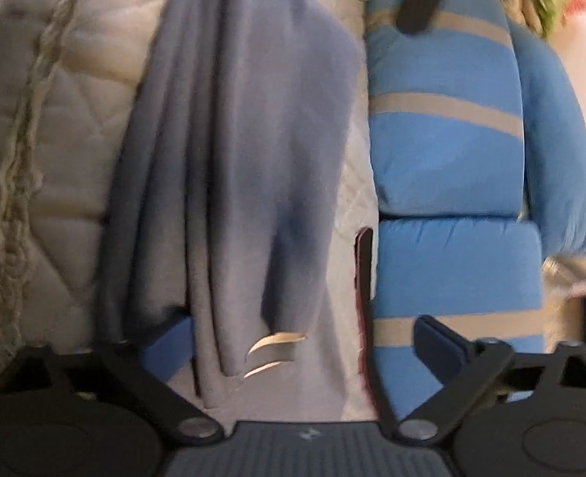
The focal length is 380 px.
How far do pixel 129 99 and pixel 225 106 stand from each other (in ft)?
0.135

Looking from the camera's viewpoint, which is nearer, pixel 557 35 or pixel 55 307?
pixel 55 307

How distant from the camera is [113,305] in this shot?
0.120 metres

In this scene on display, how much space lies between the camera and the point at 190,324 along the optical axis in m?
0.134

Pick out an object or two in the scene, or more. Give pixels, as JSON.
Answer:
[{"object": "garment", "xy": [238, 139]}]

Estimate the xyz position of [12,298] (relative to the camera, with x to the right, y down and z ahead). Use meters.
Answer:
(-0.089, 0.019, 0.094)

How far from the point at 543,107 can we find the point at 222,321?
86.3cm

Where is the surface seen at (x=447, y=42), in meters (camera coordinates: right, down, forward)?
(0.300, -0.384, 0.620)

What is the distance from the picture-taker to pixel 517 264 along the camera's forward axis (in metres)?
0.571

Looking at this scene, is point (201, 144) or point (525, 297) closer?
point (201, 144)

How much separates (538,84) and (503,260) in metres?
0.464

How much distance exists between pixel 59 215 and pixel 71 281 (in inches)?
0.89

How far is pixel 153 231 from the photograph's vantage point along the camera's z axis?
0.428 ft

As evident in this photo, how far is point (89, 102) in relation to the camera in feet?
0.387

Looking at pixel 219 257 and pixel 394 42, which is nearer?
pixel 219 257

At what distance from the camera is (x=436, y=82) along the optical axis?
61.7cm

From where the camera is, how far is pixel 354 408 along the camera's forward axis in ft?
1.441

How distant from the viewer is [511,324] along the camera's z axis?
0.543 metres
